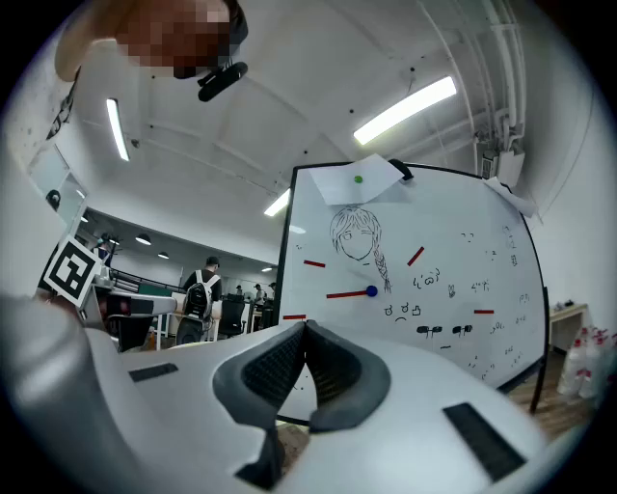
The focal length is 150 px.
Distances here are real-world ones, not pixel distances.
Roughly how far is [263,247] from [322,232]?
12.128ft

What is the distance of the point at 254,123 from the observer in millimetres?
1903

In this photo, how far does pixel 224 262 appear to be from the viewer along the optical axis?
3855 mm

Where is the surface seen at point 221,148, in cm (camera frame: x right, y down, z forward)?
(-163.7, -187.3, 218.1)

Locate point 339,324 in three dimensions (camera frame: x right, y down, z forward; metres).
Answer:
(0.080, 0.196, 0.340)

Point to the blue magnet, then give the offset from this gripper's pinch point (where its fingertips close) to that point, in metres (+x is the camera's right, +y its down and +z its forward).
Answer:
(371,290), offset (0.170, 0.058, 0.242)

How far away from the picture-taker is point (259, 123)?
1911mm

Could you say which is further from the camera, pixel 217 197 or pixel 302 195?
pixel 217 197

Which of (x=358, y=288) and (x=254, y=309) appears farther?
(x=254, y=309)

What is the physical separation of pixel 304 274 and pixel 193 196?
366.4 cm

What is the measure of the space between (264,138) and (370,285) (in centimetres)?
287.1

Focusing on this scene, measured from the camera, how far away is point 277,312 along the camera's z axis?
38.0 centimetres

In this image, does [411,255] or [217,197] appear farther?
[217,197]

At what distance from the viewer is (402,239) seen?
15.39 inches

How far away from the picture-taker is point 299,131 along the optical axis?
2054mm

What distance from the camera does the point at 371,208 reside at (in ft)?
1.468

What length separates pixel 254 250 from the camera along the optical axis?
3.762m

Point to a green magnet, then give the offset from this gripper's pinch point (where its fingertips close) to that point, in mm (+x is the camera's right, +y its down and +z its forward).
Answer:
[359, 178], offset (196, -312, 389)

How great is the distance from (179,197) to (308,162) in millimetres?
2897
